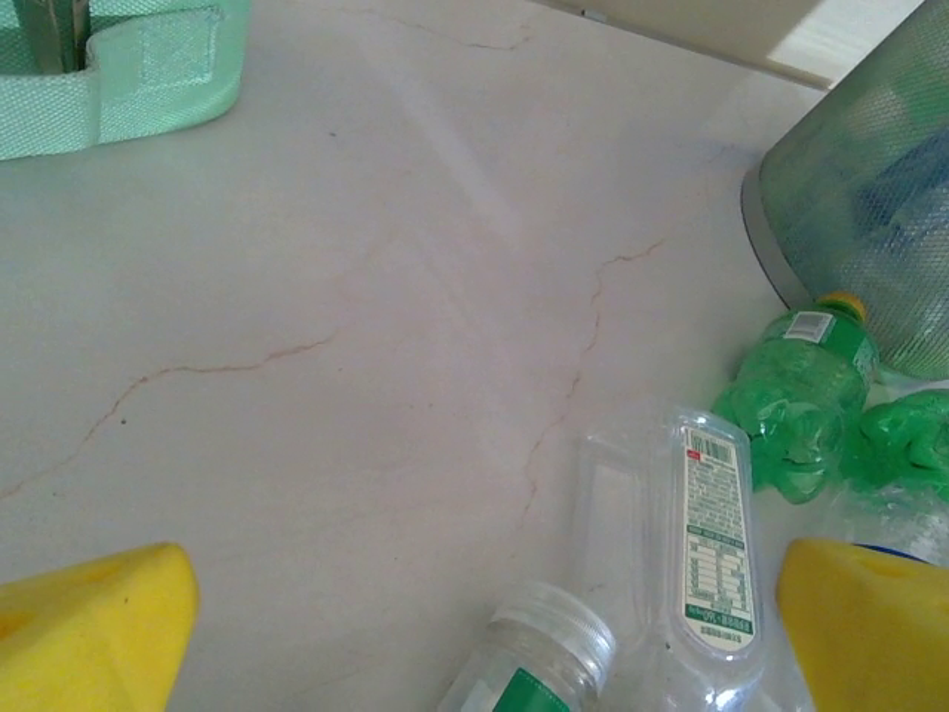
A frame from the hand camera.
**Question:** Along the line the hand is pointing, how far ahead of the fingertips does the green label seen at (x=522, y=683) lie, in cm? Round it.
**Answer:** 4 centimeters

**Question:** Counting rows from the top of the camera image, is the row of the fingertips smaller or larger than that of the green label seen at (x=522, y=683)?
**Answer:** smaller

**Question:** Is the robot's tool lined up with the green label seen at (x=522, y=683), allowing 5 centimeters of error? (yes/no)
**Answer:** no

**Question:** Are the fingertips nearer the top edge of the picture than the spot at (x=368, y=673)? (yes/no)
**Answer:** yes

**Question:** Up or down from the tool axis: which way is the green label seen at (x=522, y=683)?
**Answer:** down

